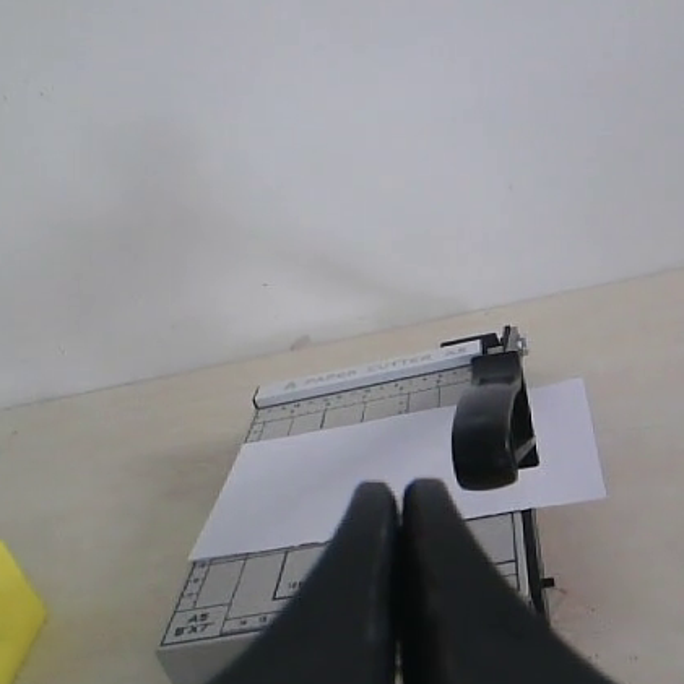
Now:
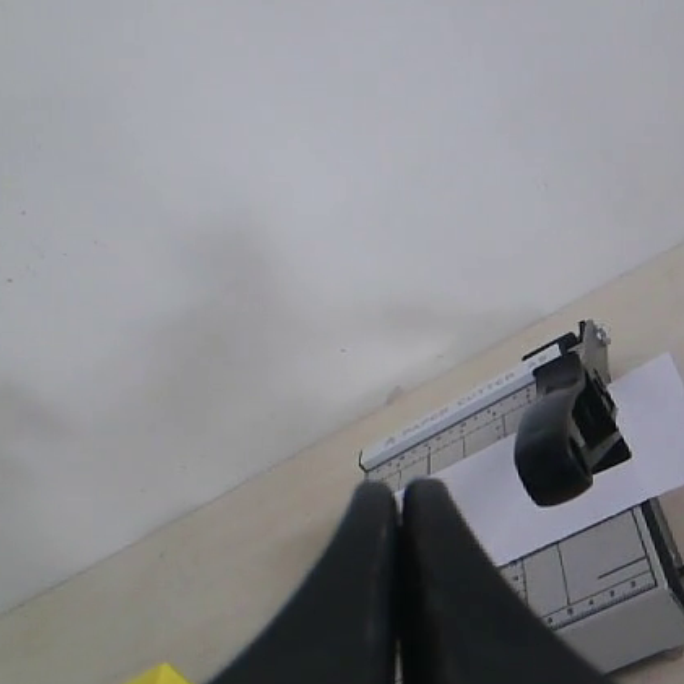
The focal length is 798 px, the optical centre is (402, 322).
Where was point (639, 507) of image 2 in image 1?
[520, 513]
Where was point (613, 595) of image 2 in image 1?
hidden
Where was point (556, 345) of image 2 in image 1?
[478, 341]
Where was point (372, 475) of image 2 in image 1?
[263, 413]
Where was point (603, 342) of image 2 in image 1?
[522, 351]
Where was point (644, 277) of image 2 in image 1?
[573, 302]
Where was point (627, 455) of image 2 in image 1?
[536, 462]
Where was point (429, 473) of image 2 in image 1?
[322, 428]
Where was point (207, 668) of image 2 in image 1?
[38, 558]
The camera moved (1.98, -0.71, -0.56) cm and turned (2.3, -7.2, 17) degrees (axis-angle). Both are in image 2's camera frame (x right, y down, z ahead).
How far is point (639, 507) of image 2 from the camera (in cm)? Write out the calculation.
Match in image 1: (520, 513)
Lens distortion: small
Corrected for the turn = (520, 513) rotated by (-2.3, 7.2, -17) degrees = (684, 493)
Parallax in x = 684 - 639 = 45 px
Pixels from centre = 684 - 402 = 282 px
Depth = (focal length * move right - pixels from centre * move ahead) / parallax = (798 * 1.98 - 282 * (-0.56)) / 45 = (1580.04 - (-157.92)) / 45 = 1737.96 / 45 = 38.6 cm
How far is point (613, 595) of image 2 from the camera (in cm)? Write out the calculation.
Match in image 1: hidden, so can't triangulate
Estimated depth ≈ 34.5 cm
